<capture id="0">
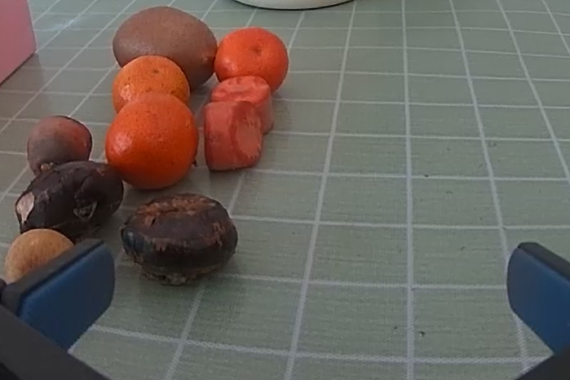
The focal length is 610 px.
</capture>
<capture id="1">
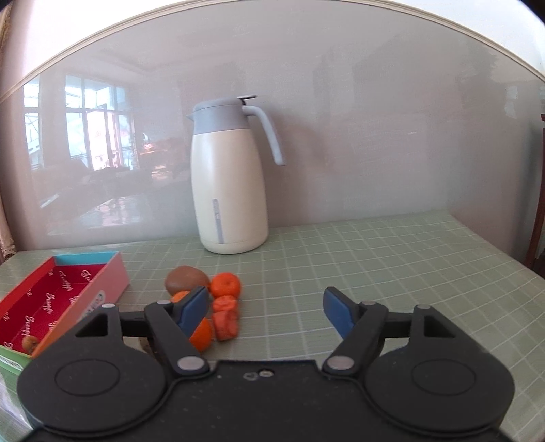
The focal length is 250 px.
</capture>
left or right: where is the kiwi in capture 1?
Left.
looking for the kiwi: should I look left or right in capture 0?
Left.
